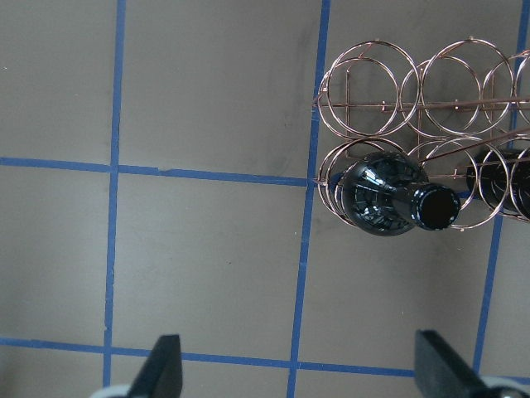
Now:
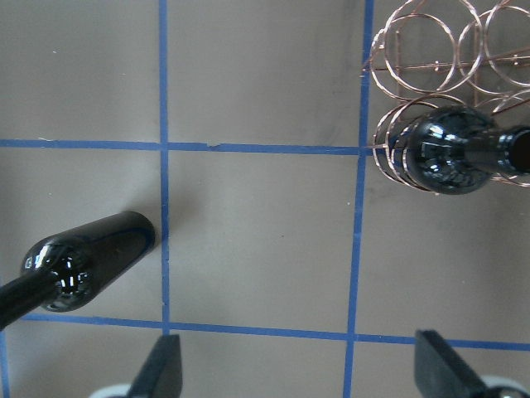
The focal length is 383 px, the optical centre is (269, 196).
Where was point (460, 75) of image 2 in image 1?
[402, 118]
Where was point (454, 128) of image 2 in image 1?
[384, 175]
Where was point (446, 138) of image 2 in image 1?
[377, 183]
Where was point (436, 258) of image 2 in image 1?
[378, 289]
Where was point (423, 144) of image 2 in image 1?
[357, 186]
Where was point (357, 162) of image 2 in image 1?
[305, 193]
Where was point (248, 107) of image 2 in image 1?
[200, 134]
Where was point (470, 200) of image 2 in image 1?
[411, 234]
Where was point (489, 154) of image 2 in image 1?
[406, 206]
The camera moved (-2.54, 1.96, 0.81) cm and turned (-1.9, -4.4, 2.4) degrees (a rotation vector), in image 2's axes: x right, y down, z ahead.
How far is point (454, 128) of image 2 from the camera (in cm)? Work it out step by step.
Match in image 1: (384, 175)
Lens distortion: small
Without the rotation = (384, 175) rotated by (1.9, 4.4, -2.4) degrees = (416, 156)
Parallax in x = 416 - 454 = -38 px
Pixels from centre = 416 - 269 = 147 px
Depth = (focal length · move right - pixels from centre · move ahead) / parallax = (383 · (-2.54) - 147 · 0.81) / (-38) = (-972.82 - 119.07) / (-38) = -1091.89 / (-38) = 28.7 cm
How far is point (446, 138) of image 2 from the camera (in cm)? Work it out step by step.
Match in image 1: (377, 183)
Lens distortion: small
Without the rotation = (377, 183) rotated by (1.9, 4.4, -2.4) degrees = (409, 165)
Parallax in x = 409 - 446 = -37 px
Pixels from centre = 409 - 269 = 140 px
Depth = (focal length · move right - pixels from centre · move ahead) / parallax = (383 · (-2.54) - 140 · 0.81) / (-37) = (-972.82 - 113.4) / (-37) = -1086.22 / (-37) = 29.4 cm
